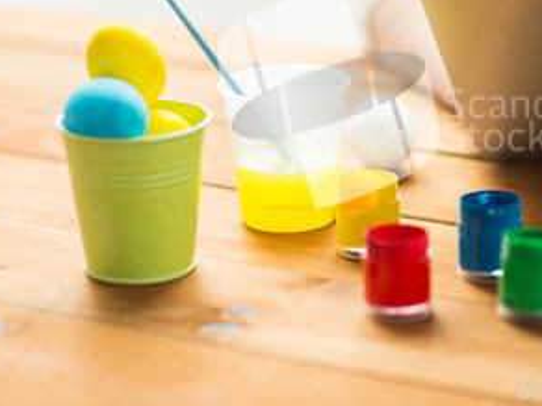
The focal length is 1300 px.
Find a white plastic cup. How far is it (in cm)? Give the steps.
Pixel: (286, 143)
Endpoints: (286, 230), (288, 65)
Size in pixels = sqrt((288 - 286)^2 + (230 - 65)^2) = 165 px
True size: about 10.5 cm
Depth = focal length * true size / size in pixels = 1300 * 10.5 / 165 = 82.7 cm
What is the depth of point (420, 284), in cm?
71.5
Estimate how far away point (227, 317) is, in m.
0.715
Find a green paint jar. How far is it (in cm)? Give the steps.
Pixel: (533, 275)
Endpoints: (529, 323), (539, 228)
Size in pixels = sqrt((539 - 529)^2 + (323 - 228)^2) = 96 px
True size: about 5.2 cm
Depth = focal length * true size / size in pixels = 1300 * 5.2 / 96 = 70.4 cm
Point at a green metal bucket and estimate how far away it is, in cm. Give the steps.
Pixel: (138, 199)
Endpoints: (125, 282), (158, 101)
Size in pixels = sqrt((158 - 125)^2 + (282 - 101)^2) = 184 px
True size: about 10.6 cm
Depth = focal length * true size / size in pixels = 1300 * 10.6 / 184 = 74.9 cm
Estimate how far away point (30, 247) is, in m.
0.804
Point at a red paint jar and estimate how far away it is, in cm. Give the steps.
Pixel: (398, 273)
Endpoints: (392, 225), (401, 321)
Size in pixels = sqrt((401 - 392)^2 + (321 - 225)^2) = 96 px
True size: about 5.3 cm
Depth = focal length * true size / size in pixels = 1300 * 5.3 / 96 = 71.8 cm
